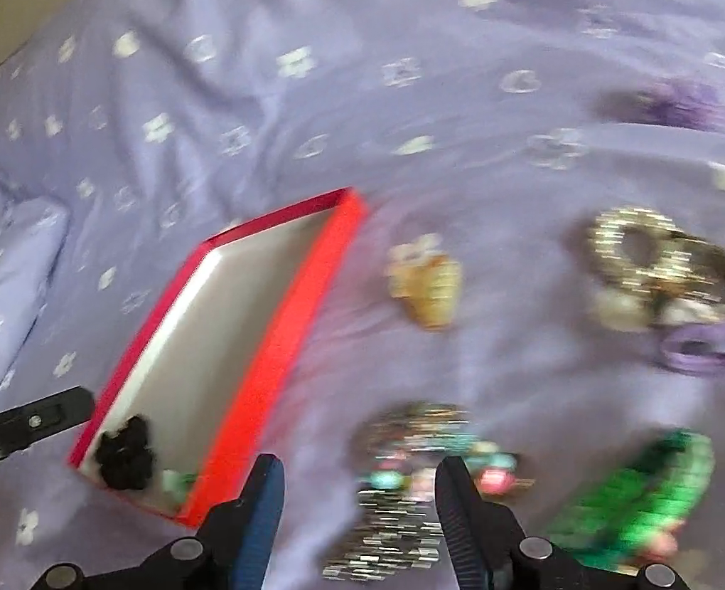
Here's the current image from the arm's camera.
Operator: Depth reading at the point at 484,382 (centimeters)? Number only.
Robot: 21.1
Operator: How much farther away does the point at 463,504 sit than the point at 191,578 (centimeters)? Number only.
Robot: 2.6
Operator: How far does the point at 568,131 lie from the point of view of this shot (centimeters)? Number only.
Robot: 30.6
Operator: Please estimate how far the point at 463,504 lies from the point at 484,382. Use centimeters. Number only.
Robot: 13.0
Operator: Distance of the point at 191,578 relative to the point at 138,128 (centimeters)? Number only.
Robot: 69.3
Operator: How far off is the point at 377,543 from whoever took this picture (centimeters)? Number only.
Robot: 16.7
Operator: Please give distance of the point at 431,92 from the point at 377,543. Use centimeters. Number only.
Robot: 44.8
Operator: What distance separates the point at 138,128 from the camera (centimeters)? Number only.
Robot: 58.9
